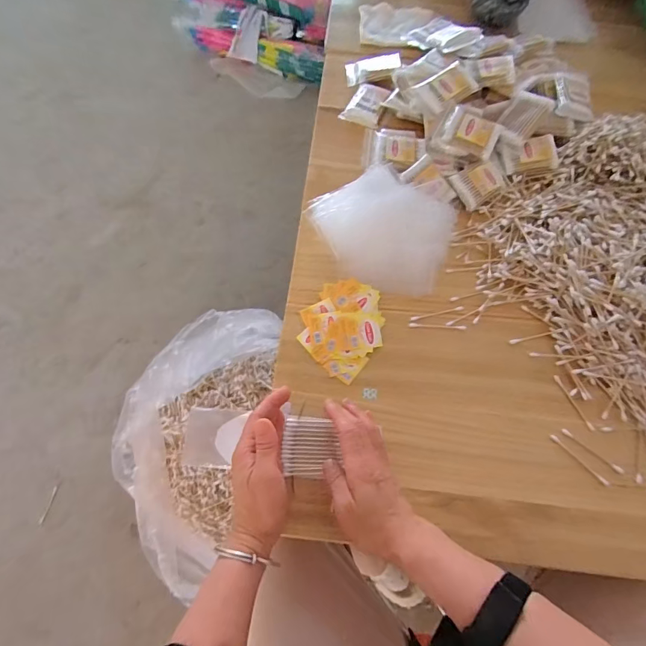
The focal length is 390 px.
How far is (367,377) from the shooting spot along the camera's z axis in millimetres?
461

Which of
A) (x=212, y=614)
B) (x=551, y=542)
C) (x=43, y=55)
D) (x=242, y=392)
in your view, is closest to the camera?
(x=212, y=614)

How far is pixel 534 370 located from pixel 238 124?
110.7 centimetres

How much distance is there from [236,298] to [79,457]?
0.524 meters

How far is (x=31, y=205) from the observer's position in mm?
1233

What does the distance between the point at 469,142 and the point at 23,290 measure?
45.94 inches

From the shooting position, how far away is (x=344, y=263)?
1.680 feet

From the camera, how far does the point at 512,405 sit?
450mm

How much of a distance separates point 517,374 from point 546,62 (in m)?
0.503

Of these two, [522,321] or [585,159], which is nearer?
[522,321]

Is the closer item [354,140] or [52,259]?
[354,140]

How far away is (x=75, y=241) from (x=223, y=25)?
0.883 m

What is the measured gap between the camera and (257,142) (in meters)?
1.215

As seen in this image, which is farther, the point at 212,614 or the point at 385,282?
the point at 385,282

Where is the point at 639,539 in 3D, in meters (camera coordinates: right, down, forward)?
(0.314, 0.215, 0.390)

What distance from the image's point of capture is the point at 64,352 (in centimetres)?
102.2

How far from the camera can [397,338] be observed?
0.477m

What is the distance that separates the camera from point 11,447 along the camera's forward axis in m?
0.941

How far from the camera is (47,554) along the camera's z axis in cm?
84.6

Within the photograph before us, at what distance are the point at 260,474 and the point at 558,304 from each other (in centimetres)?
39.5

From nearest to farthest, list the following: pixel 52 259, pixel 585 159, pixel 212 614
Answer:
pixel 212 614 → pixel 585 159 → pixel 52 259

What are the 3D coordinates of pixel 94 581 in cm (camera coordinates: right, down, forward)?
(-48.3, 54.8, 83.3)

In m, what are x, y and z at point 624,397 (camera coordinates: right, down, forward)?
(0.336, 0.083, 0.439)
